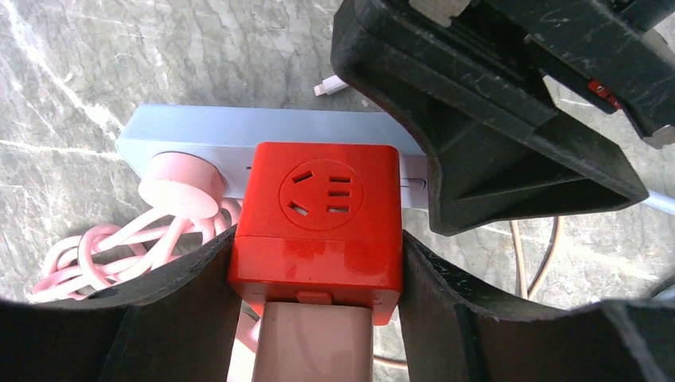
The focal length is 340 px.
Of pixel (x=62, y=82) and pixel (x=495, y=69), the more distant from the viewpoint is pixel (x=62, y=82).
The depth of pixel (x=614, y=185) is 9 cm.
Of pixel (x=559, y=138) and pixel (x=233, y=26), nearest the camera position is pixel (x=559, y=138).
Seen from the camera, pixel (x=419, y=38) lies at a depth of 6 cm.
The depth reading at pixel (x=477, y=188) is 13 cm.
